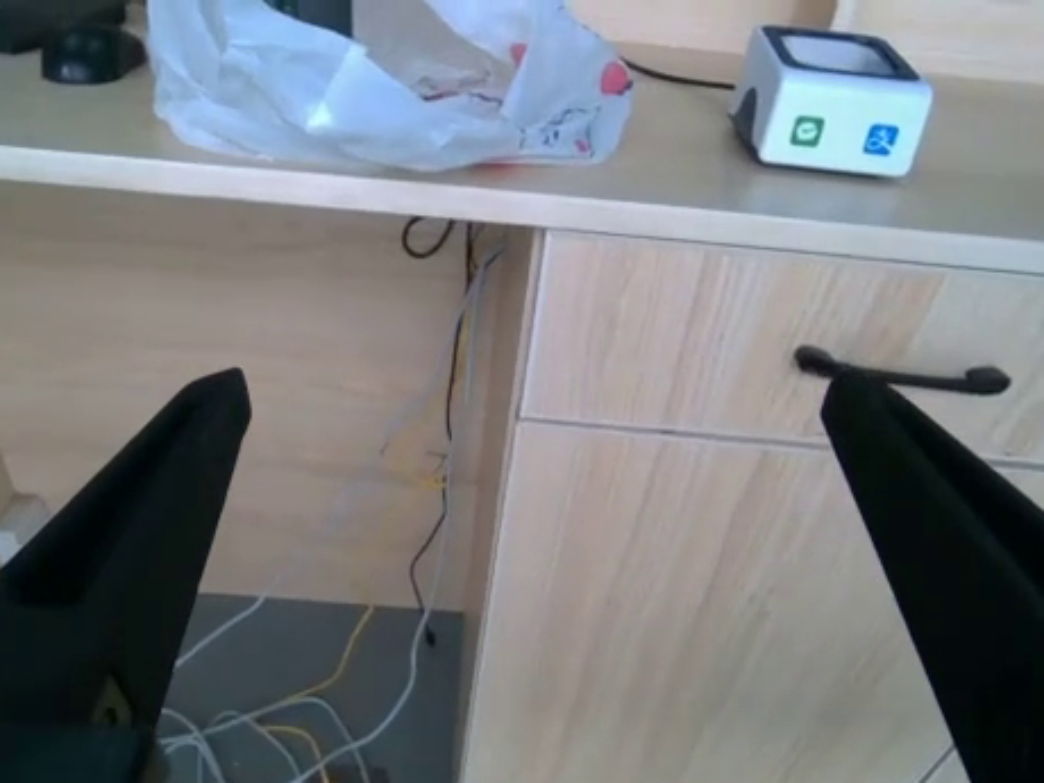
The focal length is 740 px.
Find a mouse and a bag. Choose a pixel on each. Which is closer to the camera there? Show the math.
Mouse: pixel (91, 53), depth ≈ 48.0 cm
Bag: pixel (470, 80), depth ≈ 54.8 cm
Compare the depths: 48.0 < 54.8
Closer to the camera: mouse
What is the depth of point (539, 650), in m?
0.610
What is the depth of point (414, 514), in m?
1.119
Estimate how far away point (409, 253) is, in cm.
86.8
